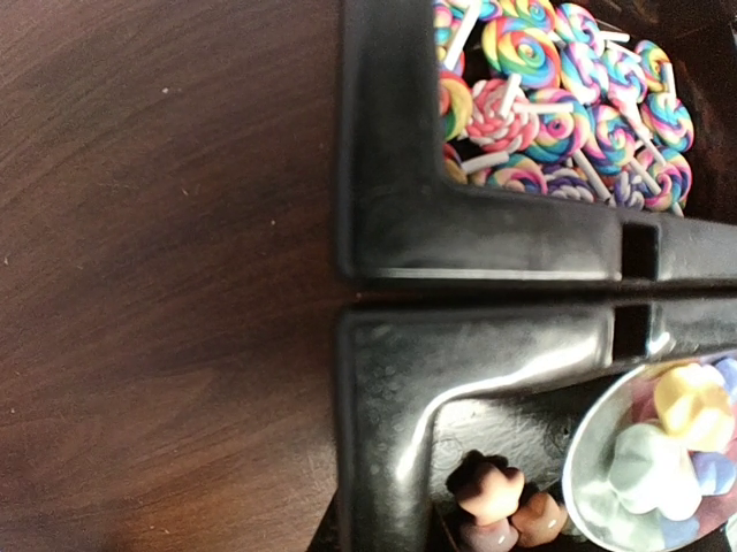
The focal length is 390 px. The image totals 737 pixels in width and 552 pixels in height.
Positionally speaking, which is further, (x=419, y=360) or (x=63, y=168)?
(x=63, y=168)

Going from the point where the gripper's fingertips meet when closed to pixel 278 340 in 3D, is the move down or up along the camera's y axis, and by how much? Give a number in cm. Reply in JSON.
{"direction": "up", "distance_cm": 2.9}

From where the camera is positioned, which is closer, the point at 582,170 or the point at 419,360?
the point at 419,360

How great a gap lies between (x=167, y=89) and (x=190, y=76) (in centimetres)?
1.3

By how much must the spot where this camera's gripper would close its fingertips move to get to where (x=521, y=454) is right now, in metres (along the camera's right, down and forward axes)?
(0.050, 0.007, 0.031)

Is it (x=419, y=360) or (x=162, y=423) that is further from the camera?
(x=162, y=423)

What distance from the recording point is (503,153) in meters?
0.108

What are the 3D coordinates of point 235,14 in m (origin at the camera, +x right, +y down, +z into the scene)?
(-0.074, -0.142, 0.157)

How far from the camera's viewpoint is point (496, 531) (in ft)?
0.372

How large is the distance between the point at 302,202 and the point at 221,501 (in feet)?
0.504

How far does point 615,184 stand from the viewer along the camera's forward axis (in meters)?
0.115

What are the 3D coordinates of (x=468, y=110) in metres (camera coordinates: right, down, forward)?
(0.026, -0.051, 0.102)

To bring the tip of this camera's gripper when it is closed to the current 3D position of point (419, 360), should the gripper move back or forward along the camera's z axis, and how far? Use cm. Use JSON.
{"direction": "back", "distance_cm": 5.5}

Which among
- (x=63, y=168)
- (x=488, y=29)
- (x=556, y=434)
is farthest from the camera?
(x=63, y=168)

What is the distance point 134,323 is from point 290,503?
0.116 metres

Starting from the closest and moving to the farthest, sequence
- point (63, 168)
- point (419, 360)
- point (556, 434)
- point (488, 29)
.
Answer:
1. point (419, 360)
2. point (488, 29)
3. point (556, 434)
4. point (63, 168)

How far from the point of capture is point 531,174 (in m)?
0.109

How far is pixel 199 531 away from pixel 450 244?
0.698 ft

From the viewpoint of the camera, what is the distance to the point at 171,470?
0.532ft

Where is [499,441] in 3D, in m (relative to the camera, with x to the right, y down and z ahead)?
(0.041, 0.052, 0.121)

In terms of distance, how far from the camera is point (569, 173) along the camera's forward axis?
4.38 inches

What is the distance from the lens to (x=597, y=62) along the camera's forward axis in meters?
0.113

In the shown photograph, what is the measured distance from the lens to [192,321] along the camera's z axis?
16.2cm

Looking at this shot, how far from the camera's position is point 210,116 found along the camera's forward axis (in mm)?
159

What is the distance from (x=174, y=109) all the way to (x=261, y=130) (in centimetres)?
4.8

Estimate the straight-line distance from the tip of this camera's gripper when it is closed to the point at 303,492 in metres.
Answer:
0.099

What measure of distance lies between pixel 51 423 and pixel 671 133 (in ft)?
1.091
